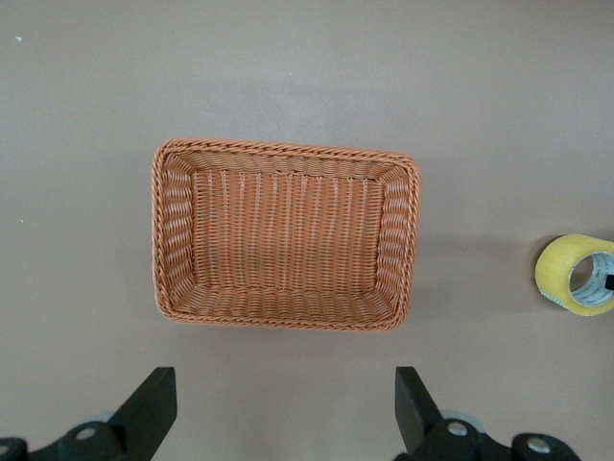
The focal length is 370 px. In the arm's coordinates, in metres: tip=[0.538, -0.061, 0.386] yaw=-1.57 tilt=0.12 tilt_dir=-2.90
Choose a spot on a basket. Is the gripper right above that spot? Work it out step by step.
Basket: pixel (291, 235)
Where the gripper would land: (295, 224)
Offset right in the image ~ -0.007 m
Offset up in the image ~ -0.015 m
Image right, in the arm's axes = (cos(yaw), sin(yaw)) = (cos(-1.57), sin(-1.57)) = (0.001, -1.000)
Image up, in the arm's axes = (-sin(yaw), cos(yaw)) = (1.000, 0.001)
Move = offset right * image right + offset up * image up = -0.007 * (0.001, -1.000) + (-0.015) * (1.000, 0.001) = (-0.015, 0.007) m
Target = tip + move = (0.538, -0.061) + (-0.015, 0.007) = (0.523, -0.054) m
Distance to move = sqrt((-0.015)**2 + 0.007**2) = 0.017 m
Lined up (within 0.02 m)? 0.017 < 0.02, so yes
